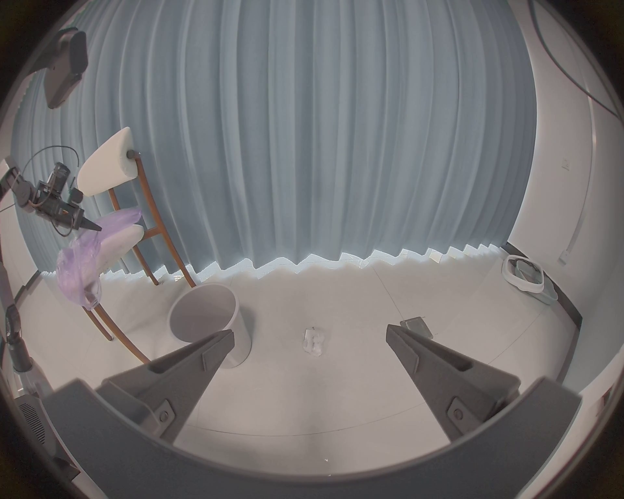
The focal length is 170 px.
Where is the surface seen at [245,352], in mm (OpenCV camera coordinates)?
(-223, 344, 493)

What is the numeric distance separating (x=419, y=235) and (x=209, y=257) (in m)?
1.198

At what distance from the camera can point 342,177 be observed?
665 mm

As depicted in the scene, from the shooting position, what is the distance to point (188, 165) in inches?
23.28

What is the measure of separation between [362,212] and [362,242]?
0.172 m

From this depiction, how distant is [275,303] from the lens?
714mm

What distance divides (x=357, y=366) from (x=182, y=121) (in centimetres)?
109.8

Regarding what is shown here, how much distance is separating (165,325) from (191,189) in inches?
25.27

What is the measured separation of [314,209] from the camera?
0.797 m

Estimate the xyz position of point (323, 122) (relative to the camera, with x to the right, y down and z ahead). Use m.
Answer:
(0.046, -0.500, 0.568)

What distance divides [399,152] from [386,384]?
887mm

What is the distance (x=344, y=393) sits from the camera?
413 millimetres

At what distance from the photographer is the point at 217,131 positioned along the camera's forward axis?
1.784ft

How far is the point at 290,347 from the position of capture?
55.2 cm

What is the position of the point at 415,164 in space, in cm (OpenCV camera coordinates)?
(47.1, -39.0, 64.5)

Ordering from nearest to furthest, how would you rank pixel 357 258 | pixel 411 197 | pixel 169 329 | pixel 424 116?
pixel 169 329 < pixel 424 116 < pixel 411 197 < pixel 357 258

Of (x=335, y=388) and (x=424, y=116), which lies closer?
(x=335, y=388)

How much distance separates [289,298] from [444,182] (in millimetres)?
949

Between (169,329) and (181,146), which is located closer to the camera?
(169,329)

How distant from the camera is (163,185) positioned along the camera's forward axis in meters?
0.556

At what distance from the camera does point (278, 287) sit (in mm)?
796

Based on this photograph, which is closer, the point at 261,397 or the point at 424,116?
the point at 261,397

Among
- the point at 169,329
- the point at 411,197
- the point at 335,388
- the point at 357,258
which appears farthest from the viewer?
the point at 357,258
